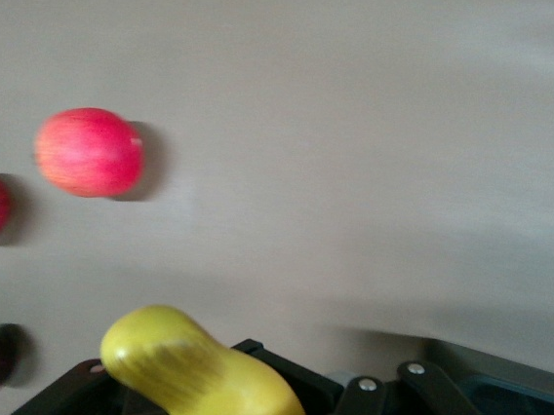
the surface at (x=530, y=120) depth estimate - 31 cm
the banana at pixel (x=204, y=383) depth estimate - 9 cm
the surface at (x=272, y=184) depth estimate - 33 cm
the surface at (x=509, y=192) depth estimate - 31 cm
